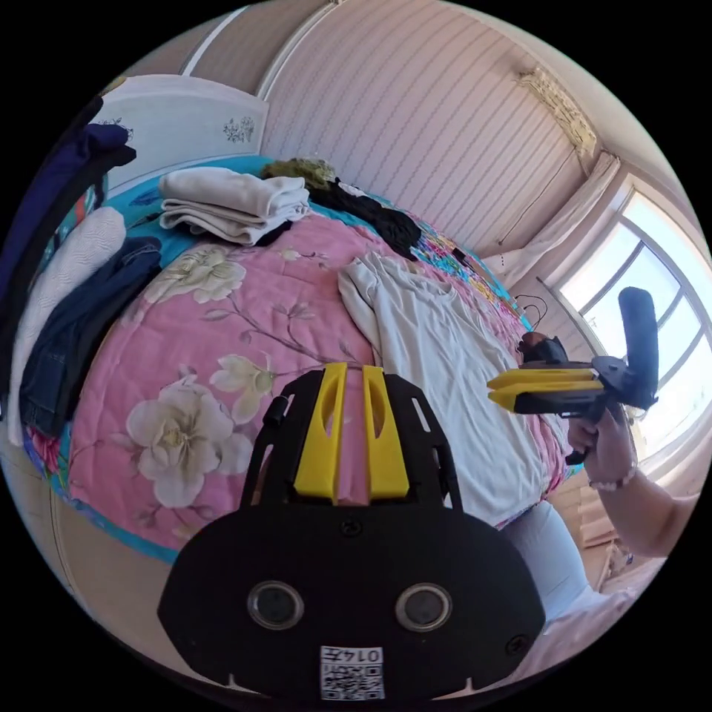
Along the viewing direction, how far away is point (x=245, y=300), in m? I'd say 0.295 meters.
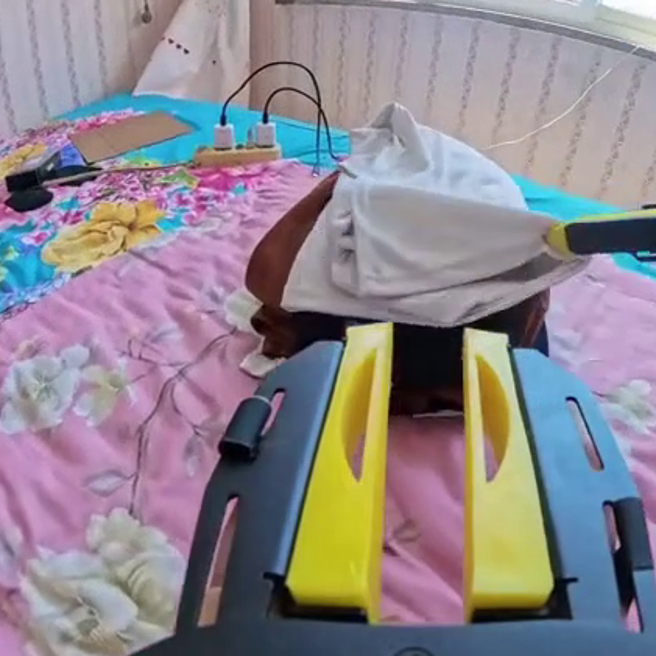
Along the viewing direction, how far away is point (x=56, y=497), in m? I'd say 0.391 meters.
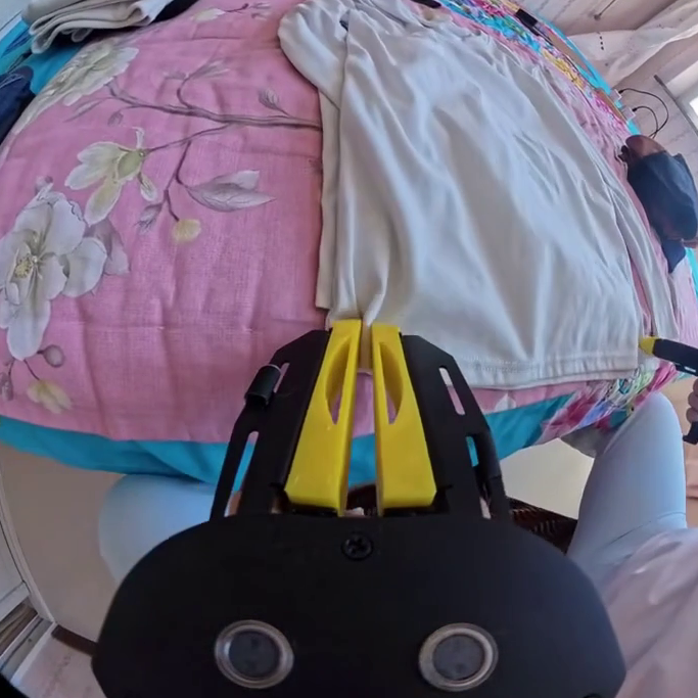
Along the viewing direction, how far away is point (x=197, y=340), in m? I'd say 0.179 meters.
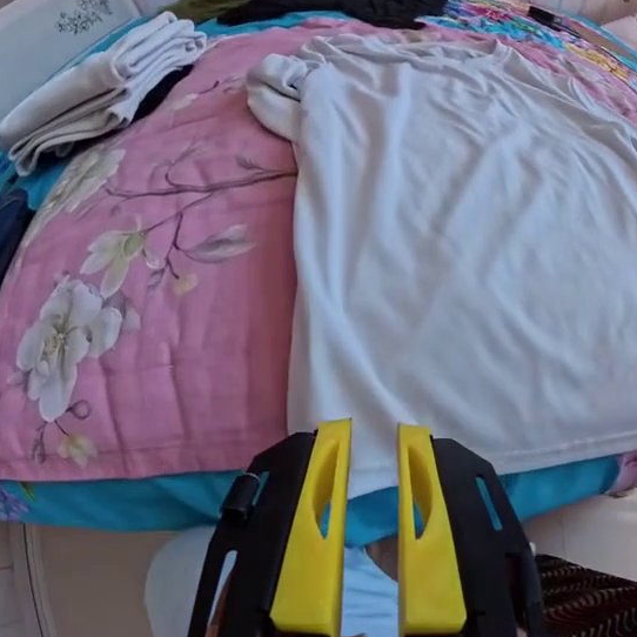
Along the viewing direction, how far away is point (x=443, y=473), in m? I'd say 0.083 meters.
